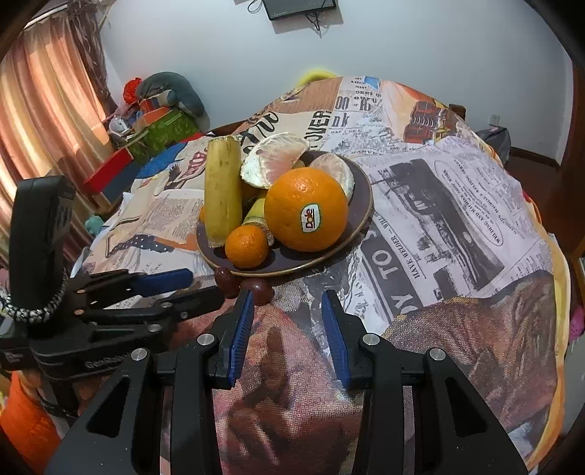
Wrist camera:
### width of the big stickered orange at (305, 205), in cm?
6.1 centimetres

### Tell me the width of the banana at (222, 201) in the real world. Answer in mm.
34 millimetres

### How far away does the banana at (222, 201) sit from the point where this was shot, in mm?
194 millimetres

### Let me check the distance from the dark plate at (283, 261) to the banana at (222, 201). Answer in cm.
7.5 centimetres

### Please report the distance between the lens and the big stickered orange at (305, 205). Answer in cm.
14.7 centimetres

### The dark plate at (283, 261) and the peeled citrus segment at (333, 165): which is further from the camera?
the peeled citrus segment

